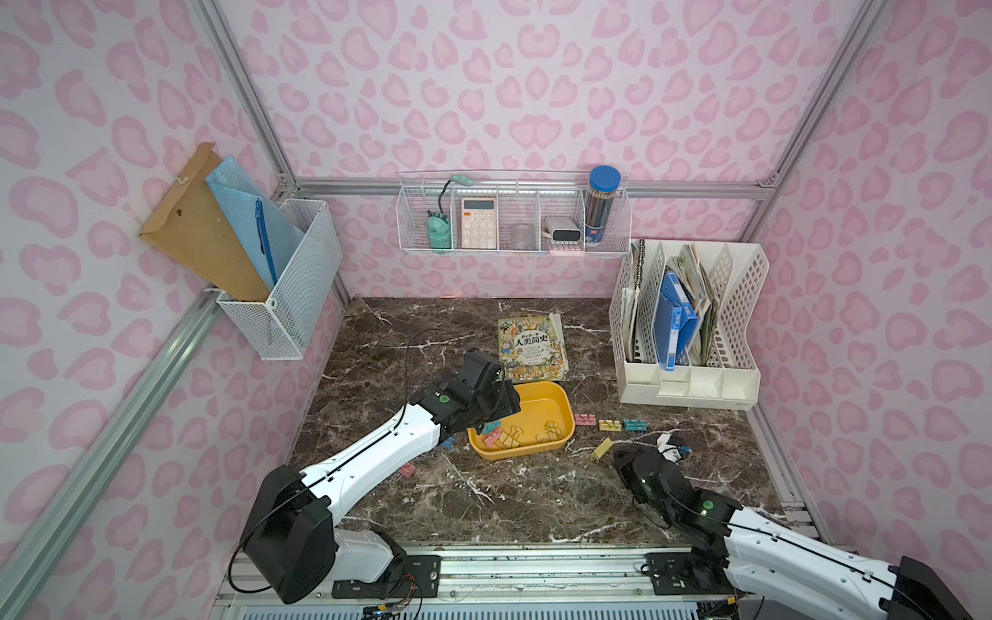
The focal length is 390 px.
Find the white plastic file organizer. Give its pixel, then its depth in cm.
(683, 311), 87.9 cm
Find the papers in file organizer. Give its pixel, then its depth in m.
(690, 268), 0.939 m
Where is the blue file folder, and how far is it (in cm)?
(676, 319), 88.2 cm
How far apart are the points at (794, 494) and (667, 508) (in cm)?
45.0
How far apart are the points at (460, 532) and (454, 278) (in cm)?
71.6
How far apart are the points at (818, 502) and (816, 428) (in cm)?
16.6
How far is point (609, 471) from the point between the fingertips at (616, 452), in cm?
5.6
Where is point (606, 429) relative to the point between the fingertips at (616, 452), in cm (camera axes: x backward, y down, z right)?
-7.5, -3.2, -0.2
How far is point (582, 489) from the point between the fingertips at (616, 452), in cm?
11.0
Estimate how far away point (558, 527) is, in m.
0.808
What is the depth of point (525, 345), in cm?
111.1
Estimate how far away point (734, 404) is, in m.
0.958
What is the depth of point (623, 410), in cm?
98.2
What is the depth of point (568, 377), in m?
1.031
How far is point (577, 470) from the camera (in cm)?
88.4
